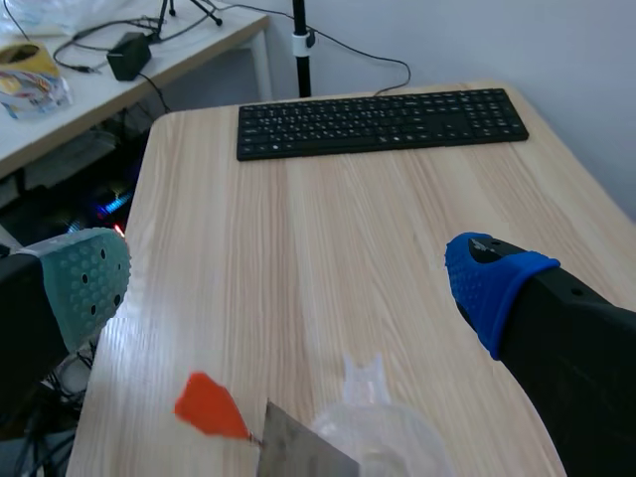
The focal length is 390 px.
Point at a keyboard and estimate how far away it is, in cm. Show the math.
Pixel: (383, 121)
Edges: (237, 133), (516, 112)
Size in the image = √((516 − 237)² + (133 − 112)²) = 280 px
Actual size ≈ 41.5 cm
Distance from the camera = focal length × actual size ÷ size in the image = 390 × 41.5 ÷ 280 = 57.8 cm
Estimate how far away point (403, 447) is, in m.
0.309
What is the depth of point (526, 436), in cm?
31.2
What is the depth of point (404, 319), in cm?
38.3
